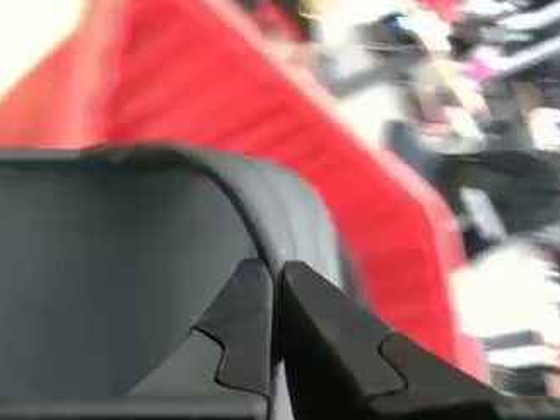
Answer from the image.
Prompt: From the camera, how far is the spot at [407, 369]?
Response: 6.6 centimeters

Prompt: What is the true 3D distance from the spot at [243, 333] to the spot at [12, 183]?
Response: 11.2 centimeters

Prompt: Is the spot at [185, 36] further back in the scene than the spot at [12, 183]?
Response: Yep

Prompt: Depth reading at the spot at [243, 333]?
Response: 7.3 centimeters

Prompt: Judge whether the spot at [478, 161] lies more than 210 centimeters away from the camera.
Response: Yep

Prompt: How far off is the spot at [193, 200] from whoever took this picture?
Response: 14.9 centimeters

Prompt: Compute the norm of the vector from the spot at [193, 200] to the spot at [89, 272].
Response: 3.7 centimeters

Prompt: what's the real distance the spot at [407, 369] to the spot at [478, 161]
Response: 298.9 centimeters

